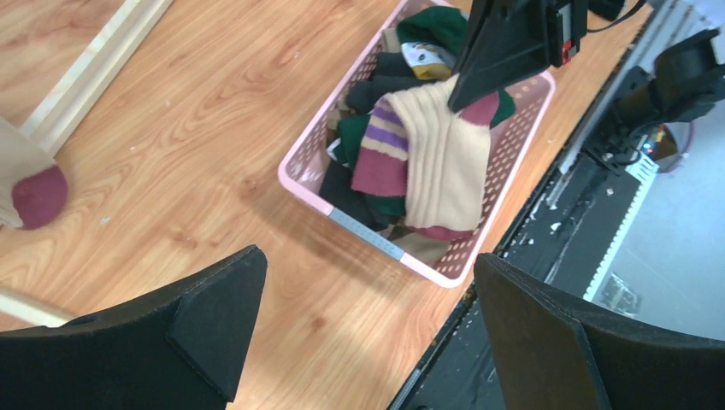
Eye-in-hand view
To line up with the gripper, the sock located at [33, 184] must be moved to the right in this image.
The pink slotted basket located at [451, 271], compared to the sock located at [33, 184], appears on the right side in the image.
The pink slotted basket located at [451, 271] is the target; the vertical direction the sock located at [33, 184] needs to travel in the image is down.
